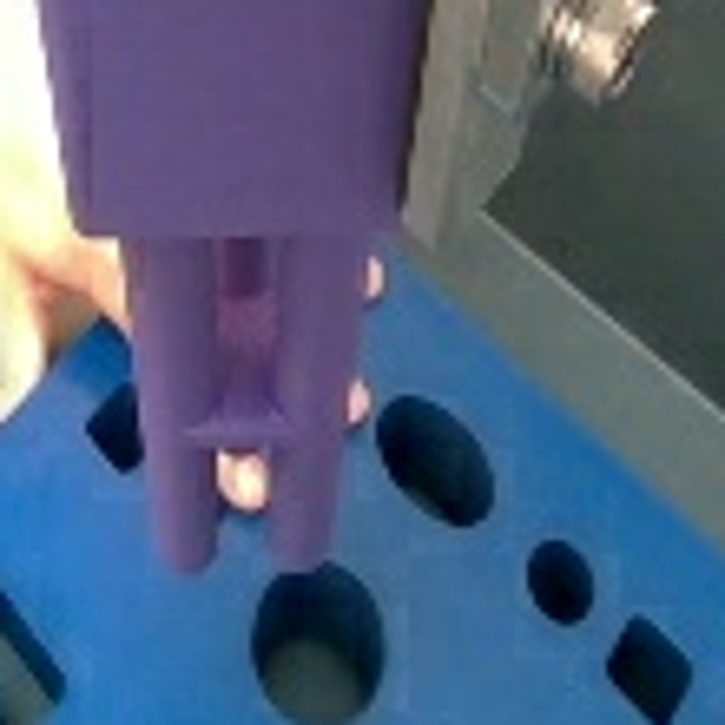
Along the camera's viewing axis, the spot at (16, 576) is 33.4 cm out.
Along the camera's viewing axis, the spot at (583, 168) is 44.7 cm out.
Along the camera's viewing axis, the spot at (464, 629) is 34.6 cm out.
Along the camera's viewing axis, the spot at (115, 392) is 36.8 cm out.
